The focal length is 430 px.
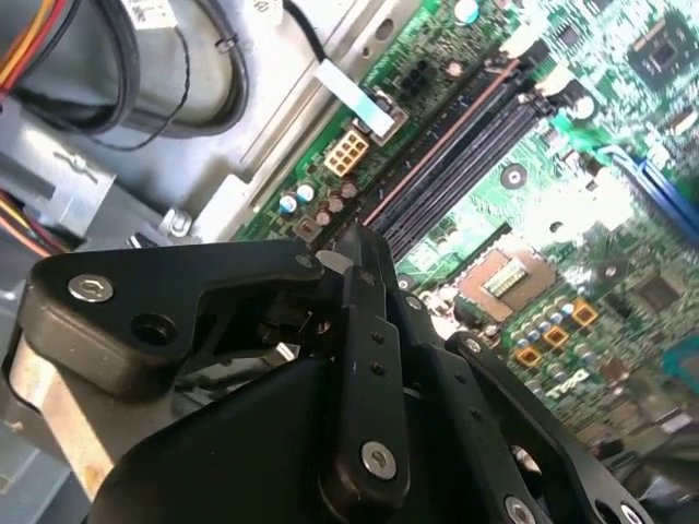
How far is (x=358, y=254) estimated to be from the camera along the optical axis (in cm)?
13.7

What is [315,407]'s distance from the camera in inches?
2.98

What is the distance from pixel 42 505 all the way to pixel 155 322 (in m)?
0.120

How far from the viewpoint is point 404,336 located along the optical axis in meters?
0.108

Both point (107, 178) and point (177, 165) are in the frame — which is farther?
point (177, 165)

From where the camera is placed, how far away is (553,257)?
21.6 cm

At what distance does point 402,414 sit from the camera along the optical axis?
0.073 metres

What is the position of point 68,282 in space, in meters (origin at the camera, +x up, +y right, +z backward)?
(-0.003, -0.044, -0.068)

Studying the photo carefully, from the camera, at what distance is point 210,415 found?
6.5 cm

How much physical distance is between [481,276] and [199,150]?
15.5cm

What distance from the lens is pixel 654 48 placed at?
6.78 inches

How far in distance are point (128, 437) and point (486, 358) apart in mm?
85

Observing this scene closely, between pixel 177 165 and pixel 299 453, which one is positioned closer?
pixel 299 453

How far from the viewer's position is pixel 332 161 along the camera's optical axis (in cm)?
18.9

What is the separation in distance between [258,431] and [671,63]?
0.691ft

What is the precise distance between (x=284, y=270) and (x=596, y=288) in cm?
19.0

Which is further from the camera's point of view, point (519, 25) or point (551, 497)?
point (519, 25)

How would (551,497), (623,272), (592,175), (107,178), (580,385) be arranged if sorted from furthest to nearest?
(580,385), (623,272), (592,175), (107,178), (551,497)

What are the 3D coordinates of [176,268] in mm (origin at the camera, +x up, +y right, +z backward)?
(-1, -33, -83)

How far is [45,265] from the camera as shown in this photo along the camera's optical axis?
68mm

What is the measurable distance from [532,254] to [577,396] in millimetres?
107

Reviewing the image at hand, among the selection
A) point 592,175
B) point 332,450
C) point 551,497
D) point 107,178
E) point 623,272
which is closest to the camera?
point 332,450

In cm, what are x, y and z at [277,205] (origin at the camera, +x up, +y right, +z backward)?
(2.7, -3.4, -20.8)
